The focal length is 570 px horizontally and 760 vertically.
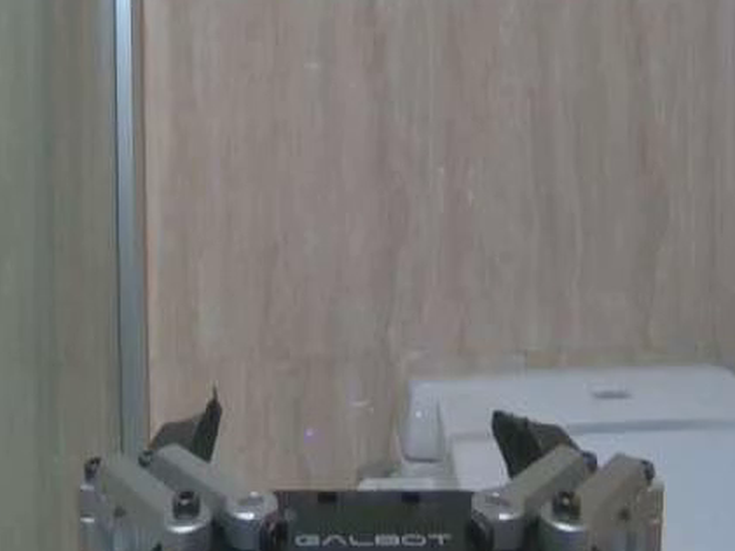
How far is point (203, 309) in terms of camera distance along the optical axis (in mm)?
819

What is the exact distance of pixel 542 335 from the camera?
874 mm

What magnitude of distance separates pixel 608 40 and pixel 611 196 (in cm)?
18.2

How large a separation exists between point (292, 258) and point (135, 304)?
225 millimetres

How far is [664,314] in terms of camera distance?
34.80 inches

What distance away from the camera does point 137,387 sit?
2.511 feet

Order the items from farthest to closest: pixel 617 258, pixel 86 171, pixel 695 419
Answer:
pixel 617 258 > pixel 86 171 > pixel 695 419

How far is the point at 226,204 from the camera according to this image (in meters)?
0.83

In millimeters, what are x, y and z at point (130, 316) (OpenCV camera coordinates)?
(-326, 42, 755)

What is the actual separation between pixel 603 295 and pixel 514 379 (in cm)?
21.0

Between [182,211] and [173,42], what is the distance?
0.624 feet

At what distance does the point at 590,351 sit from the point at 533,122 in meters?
0.27

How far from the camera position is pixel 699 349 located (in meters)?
0.89

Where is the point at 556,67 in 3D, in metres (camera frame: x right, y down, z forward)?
(0.287, -0.242, 0.884)

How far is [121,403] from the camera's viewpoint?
74.4 cm

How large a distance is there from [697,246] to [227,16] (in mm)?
758

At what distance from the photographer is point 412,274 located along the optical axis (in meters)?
0.86

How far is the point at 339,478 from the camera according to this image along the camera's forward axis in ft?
2.72

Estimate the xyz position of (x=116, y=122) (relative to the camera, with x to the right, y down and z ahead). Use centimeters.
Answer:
(-35.0, -15.8, 75.8)

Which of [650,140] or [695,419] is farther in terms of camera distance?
[650,140]

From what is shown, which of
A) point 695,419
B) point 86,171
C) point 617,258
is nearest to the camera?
point 695,419

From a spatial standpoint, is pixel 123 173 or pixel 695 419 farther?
pixel 123 173

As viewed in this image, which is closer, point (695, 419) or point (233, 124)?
point (695, 419)
